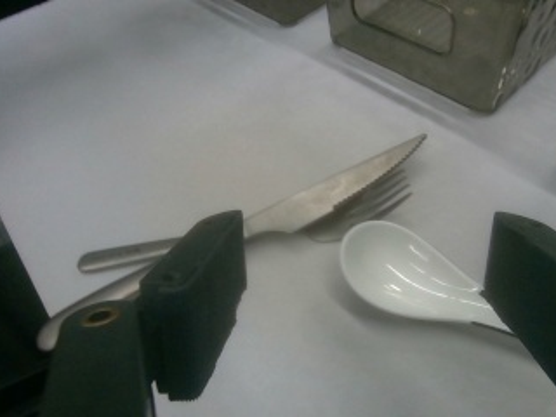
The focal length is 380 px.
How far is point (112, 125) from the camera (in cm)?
28.5
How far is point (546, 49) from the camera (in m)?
0.250
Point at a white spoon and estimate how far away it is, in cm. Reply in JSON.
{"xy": [403, 278], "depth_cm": 17.6}
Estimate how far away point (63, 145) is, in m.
0.279
